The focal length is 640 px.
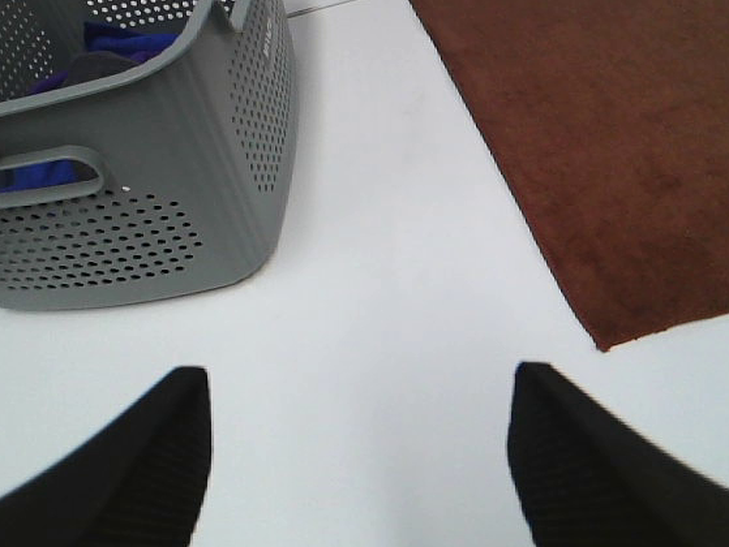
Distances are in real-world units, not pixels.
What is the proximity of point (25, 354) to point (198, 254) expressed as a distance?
0.498 feet

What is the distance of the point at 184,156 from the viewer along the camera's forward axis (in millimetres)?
360

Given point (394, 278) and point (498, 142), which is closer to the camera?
point (394, 278)

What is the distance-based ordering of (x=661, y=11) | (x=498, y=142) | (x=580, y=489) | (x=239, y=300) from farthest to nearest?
1. (x=661, y=11)
2. (x=498, y=142)
3. (x=239, y=300)
4. (x=580, y=489)

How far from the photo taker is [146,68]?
0.312 meters

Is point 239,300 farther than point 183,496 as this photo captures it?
Yes

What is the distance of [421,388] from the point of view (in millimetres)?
397

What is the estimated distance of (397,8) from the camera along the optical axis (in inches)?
26.13

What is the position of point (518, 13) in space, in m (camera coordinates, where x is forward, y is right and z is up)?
(0.621, 0.150, 0.254)

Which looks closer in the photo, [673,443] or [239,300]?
[673,443]

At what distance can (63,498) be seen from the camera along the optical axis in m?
0.076

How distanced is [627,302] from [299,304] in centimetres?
21.5

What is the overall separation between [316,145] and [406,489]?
0.999 feet

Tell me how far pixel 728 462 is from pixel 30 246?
1.381 feet

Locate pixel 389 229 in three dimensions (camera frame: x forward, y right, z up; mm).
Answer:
(479, 19, 33)

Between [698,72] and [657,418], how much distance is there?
12.42 inches

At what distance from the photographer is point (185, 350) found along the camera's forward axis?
44.2 centimetres

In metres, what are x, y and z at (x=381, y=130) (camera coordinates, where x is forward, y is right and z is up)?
(0.549, 0.015, 0.123)

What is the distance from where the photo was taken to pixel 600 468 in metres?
0.085

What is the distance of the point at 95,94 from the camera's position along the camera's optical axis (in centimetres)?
31.1

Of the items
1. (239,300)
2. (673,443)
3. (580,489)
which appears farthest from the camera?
(239,300)

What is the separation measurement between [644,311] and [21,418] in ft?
1.330

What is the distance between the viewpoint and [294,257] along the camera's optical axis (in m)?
0.478
